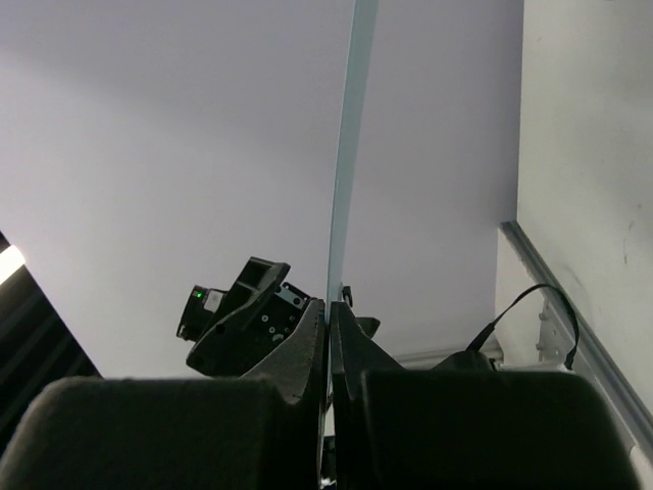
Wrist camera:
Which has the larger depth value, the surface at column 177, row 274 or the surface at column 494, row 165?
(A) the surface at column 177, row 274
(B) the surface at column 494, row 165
(A)

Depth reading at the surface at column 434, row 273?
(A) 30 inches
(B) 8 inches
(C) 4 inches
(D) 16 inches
(A)

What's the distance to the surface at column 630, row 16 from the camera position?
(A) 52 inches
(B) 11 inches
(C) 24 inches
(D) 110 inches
(B)

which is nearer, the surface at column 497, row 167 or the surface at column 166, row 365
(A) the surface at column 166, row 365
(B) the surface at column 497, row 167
(B)

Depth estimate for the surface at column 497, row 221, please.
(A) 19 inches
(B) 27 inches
(B)

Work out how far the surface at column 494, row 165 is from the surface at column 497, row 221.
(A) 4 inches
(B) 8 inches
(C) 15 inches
(A)

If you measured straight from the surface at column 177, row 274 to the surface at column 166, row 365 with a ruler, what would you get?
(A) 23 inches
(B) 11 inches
(B)

